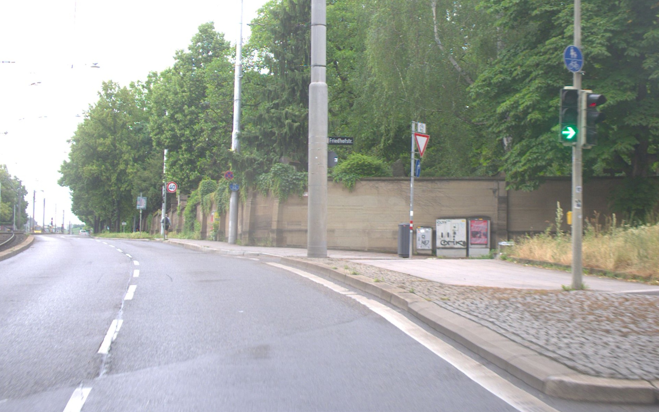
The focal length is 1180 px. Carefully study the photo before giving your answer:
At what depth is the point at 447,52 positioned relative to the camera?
43.8 m

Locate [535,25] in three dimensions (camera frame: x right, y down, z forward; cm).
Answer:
(831, -725, 4782)

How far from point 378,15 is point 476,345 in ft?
121

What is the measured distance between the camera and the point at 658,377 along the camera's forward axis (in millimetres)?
8470

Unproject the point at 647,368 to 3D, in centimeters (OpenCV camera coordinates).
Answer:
(234, 119, 874)

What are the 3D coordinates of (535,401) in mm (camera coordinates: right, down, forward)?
(1459, 1375, 8423)

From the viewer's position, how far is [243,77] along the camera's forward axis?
57569 mm

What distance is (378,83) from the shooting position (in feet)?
153

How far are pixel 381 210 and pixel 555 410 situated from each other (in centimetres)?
3749

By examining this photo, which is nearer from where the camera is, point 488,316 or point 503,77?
point 488,316

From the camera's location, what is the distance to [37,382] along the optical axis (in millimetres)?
9236

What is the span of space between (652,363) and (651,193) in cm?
3175

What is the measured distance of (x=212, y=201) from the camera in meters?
65.3

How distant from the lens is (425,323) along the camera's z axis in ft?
42.8

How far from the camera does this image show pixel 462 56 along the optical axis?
45.3 m

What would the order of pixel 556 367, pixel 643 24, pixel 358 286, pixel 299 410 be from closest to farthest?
pixel 299 410
pixel 556 367
pixel 358 286
pixel 643 24

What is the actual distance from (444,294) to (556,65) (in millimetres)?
25173

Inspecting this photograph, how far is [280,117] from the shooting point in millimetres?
48912

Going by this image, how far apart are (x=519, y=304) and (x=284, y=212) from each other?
33.0 meters

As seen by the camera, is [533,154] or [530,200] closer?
[533,154]

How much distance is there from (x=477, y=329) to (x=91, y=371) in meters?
3.79

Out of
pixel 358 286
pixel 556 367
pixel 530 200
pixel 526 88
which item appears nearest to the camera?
pixel 556 367

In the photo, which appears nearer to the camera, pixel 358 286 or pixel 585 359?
pixel 585 359
